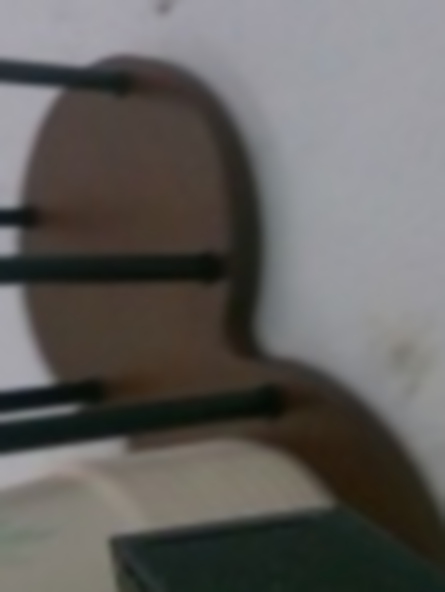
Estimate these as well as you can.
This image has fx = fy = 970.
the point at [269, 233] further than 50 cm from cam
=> nope
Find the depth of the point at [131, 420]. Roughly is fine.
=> 20 cm.
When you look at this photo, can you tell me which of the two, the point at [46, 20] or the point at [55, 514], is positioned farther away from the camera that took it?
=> The point at [46, 20] is further.
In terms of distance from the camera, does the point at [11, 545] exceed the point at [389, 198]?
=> nope
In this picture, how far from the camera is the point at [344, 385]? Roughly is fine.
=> About 23 cm.
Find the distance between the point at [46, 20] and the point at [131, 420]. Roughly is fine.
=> Around 18 cm.
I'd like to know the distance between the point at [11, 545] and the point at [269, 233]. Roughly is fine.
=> I'd say 10 cm.
